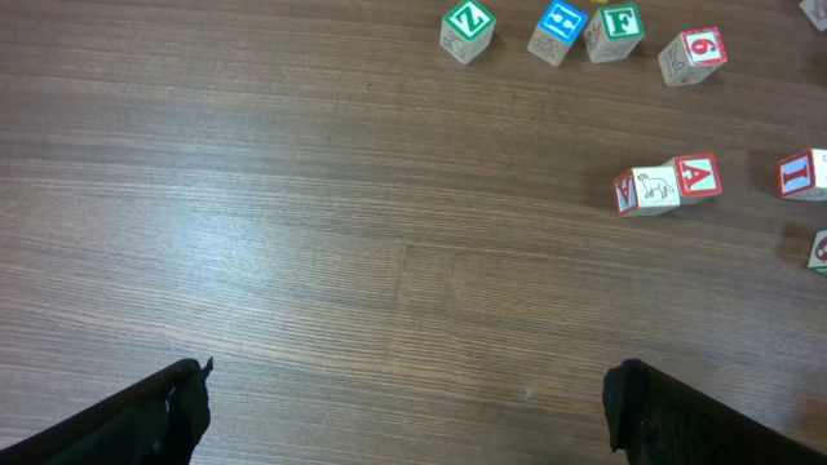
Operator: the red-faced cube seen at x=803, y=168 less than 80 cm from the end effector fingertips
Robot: yes
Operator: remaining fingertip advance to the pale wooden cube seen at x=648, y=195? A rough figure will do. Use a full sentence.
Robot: The approach depth from the fingertips to the pale wooden cube seen at x=648, y=195 is about 20 cm.
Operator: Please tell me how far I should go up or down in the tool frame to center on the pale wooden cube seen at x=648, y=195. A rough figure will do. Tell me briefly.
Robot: It's 3 cm down.
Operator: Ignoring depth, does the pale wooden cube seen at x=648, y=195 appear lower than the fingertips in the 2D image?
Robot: No.
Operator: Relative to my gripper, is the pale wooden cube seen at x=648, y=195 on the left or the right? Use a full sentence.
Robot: To grasp the pale wooden cube seen at x=648, y=195, the jaws have to slide right.
